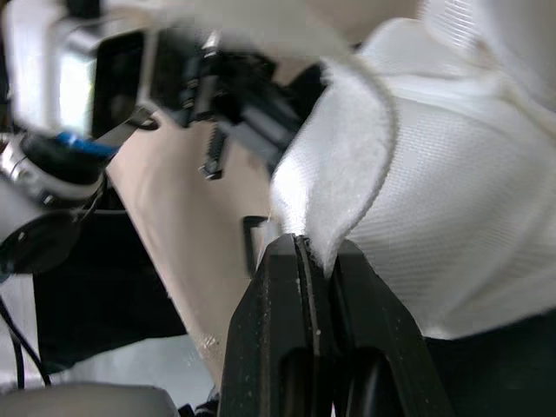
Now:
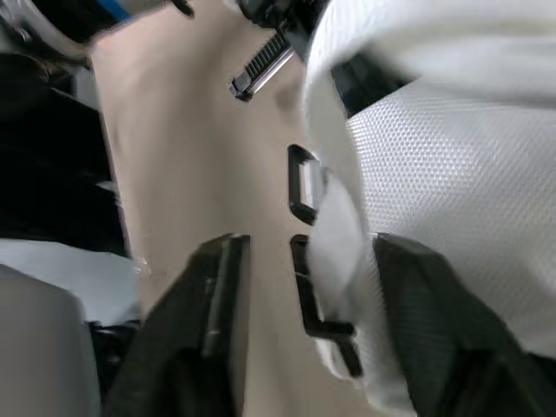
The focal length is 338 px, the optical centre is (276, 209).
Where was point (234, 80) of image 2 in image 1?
[204, 165]
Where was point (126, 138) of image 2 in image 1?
[157, 236]
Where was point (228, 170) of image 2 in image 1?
[233, 237]
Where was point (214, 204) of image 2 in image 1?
[233, 269]
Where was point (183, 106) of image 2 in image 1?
[187, 195]
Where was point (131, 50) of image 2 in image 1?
[139, 163]
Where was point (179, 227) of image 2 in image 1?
[215, 298]
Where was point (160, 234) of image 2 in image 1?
[204, 309]
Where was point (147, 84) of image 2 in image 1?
[158, 186]
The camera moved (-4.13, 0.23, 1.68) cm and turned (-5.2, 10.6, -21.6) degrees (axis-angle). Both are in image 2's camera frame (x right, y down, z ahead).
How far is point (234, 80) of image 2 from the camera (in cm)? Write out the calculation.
Same point in image 1: (204, 165)
Lens distortion: small
Corrected for the turn = (204, 165) rotated by (5.2, -10.6, 21.6) degrees = (164, 93)
Disparity in x = 164 - 234 = -70 px
Pixels from centre = 164 - 276 = -112 px
Depth = (focal length × move right - pixels from centre × move ahead) / disparity = (338 × (-4.13) - (-112) × 1.68) / (-70) = (-1395.94 - (-188.16)) / (-70) = -1207.78 / (-70) = 17.3 cm
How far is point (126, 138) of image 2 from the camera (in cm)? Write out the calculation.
Same point in image 1: (157, 236)
Lens distortion: small
Corrected for the turn = (157, 236) rotated by (5.2, -10.6, 21.6) degrees = (86, 145)
Disparity in x = 86 - 126 = -40 px
Pixels from centre = 86 - 276 = -190 px
Depth = (focal length × move right - pixels from centre × move ahead) / disparity = (338 × (-4.13) - (-190) × 1.68) / (-40) = (-1395.94 - (-319.2)) / (-40) = -1076.74 / (-40) = 26.9 cm
